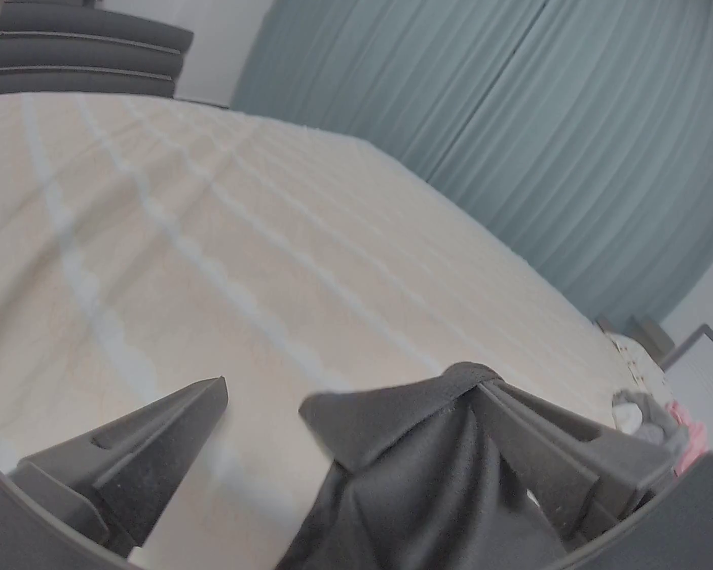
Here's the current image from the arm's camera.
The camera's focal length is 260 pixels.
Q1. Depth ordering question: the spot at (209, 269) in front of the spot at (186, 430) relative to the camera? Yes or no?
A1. No

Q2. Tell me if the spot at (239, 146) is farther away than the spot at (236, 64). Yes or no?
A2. No

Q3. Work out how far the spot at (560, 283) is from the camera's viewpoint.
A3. 124 centimeters

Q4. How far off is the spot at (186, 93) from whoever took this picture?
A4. 135 centimeters

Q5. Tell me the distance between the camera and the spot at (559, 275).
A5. 123 centimeters

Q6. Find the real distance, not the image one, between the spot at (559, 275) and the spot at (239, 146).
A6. 157 centimeters

